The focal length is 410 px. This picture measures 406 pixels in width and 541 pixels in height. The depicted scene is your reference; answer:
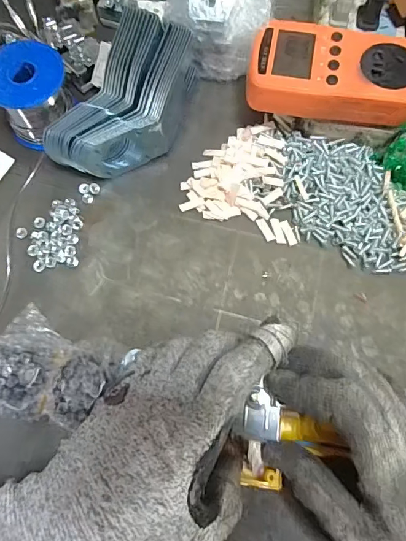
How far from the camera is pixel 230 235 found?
0.329m

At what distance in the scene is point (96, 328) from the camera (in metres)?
0.307

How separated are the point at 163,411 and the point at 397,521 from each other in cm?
11.7

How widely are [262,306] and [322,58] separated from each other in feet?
0.631

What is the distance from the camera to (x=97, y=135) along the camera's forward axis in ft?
0.957

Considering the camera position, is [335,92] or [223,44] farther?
[223,44]

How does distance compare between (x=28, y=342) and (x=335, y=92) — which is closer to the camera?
(x=28, y=342)

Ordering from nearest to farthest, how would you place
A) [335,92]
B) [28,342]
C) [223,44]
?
[28,342], [335,92], [223,44]

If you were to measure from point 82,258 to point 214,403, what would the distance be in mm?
173

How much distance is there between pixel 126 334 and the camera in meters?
0.307

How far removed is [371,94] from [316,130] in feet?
0.175

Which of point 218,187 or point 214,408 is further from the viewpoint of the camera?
point 218,187

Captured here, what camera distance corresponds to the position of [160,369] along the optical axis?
233 mm

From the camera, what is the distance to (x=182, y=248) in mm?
326

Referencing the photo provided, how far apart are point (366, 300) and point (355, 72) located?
0.554ft

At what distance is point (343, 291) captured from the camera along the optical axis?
0.320 metres

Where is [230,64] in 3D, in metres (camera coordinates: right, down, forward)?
(0.024, -0.185, 0.351)

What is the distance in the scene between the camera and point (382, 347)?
0.310 meters

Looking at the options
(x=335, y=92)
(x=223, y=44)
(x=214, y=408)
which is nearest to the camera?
(x=214, y=408)

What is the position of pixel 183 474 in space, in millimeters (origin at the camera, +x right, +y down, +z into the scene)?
(-9, 93, 197)

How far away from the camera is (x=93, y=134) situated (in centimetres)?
29.2

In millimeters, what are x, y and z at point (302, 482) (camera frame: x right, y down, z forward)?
(53, 114, 235)

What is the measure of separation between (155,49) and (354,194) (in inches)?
7.70
